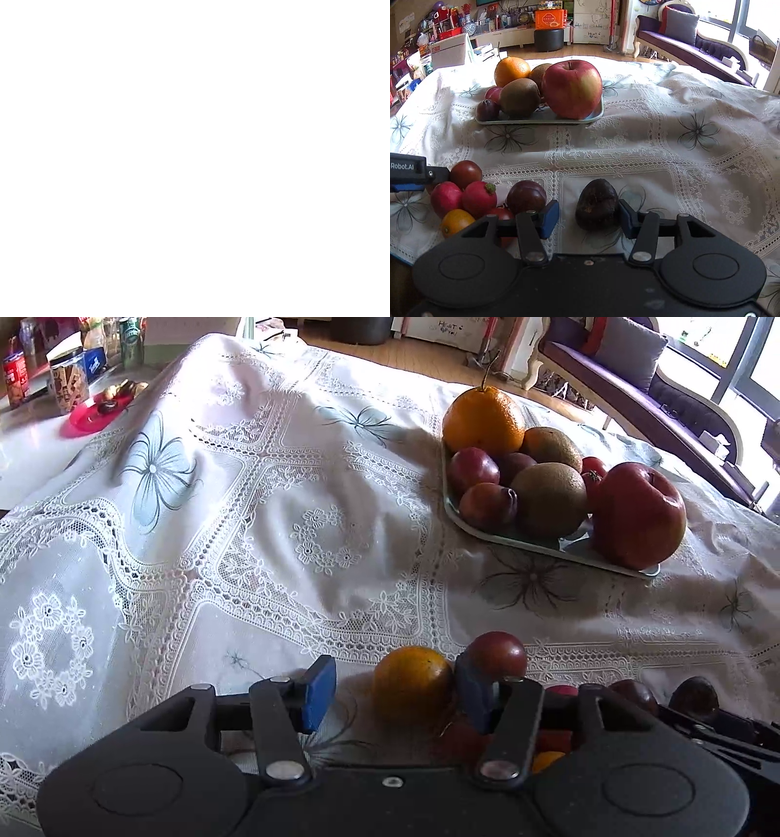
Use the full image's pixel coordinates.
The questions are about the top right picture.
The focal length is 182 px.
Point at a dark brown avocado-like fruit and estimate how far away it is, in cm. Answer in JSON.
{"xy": [597, 204], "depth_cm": 12.8}
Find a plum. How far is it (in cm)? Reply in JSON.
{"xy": [526, 197], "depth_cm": 14.9}
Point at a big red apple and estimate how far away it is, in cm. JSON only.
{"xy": [573, 89], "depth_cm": 18.7}
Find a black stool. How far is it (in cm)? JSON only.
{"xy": [548, 38], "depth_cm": 185.1}
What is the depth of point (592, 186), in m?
0.137
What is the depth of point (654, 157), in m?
0.200
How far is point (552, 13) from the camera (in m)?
1.678
